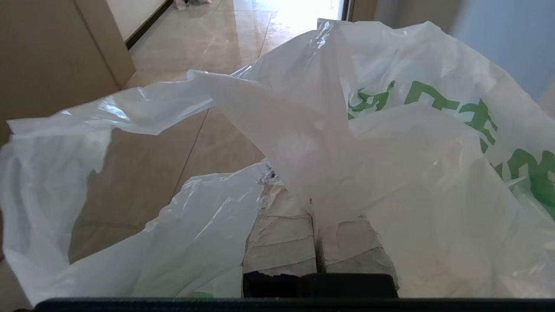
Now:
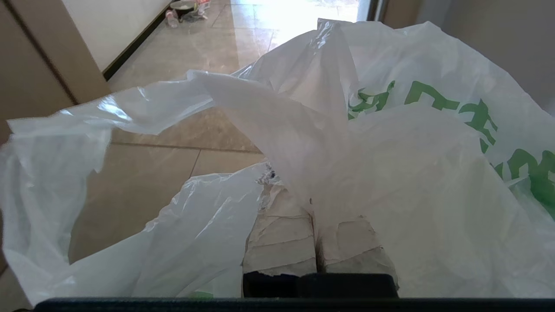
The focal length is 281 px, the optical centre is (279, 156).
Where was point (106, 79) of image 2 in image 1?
[125, 51]
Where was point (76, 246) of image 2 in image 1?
[113, 170]
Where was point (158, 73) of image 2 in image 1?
[170, 46]
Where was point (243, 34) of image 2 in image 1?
[244, 15]
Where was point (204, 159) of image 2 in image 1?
[215, 109]
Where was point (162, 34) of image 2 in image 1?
[171, 16]
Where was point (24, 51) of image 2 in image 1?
[71, 12]
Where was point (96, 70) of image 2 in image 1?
[120, 38]
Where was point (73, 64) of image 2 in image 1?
[104, 29]
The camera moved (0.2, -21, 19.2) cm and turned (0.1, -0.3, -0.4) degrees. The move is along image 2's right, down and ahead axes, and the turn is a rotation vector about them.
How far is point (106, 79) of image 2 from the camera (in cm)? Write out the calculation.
Match in image 1: (125, 51)
Lens distortion: small
Without the rotation = (125, 51) rotated by (-0.1, 0.3, 0.4) degrees = (128, 51)
Disparity in y = 51 - 79 = -28 px
Pixels from centre = 51 - 156 = -105 px
Depth = (focal length * move down - pixels from centre * move ahead) / disparity = (281 * (-21) - (-105) * 19.2) / (-28) = (-5901 - (-2016)) / (-28) = -3885 / (-28) = 138.8 cm
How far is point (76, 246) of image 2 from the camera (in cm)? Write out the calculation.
Match in image 1: (113, 170)
Lens distortion: small
Without the rotation = (113, 170) rotated by (-0.1, 0.3, 0.4) degrees = (115, 169)
Disparity in y = 169 - 246 = -77 px
Pixels from centre = 169 - 156 = 13 px
Depth = (focal length * move down - pixels from centre * move ahead) / disparity = (281 * (-21) - 13 * 19.2) / (-77) = (-5901 - 249.6) / (-77) = -6150.6 / (-77) = 79.9 cm
